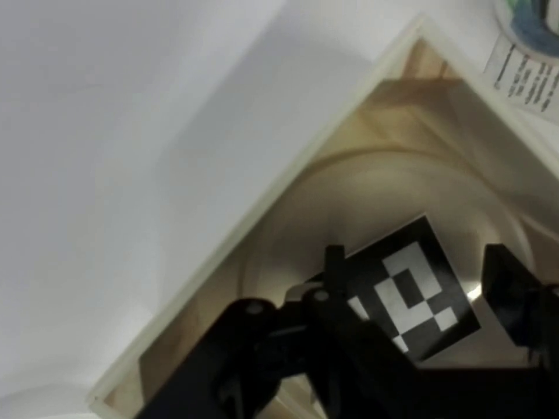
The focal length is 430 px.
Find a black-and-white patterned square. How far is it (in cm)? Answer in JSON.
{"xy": [405, 293], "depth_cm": 17.4}
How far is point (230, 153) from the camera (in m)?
0.159
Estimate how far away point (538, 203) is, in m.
0.169
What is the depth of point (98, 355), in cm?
16.6
